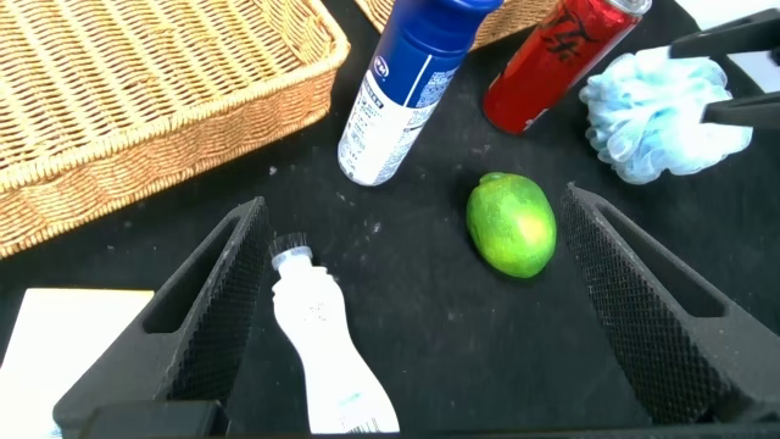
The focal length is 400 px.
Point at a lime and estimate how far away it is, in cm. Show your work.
Pixel: (510, 218)
Edges: (511, 174), (511, 274)
Size in pixels = 274 − 174 = 100 px
True size ≈ 7.5 cm
Depth = focal length × true size / size in pixels = 400 × 7.5 / 100 = 30.0 cm
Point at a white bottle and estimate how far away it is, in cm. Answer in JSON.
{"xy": [347, 401], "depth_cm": 21.9}
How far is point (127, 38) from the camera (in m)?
0.298
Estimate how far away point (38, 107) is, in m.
0.258
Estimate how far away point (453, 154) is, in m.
0.359
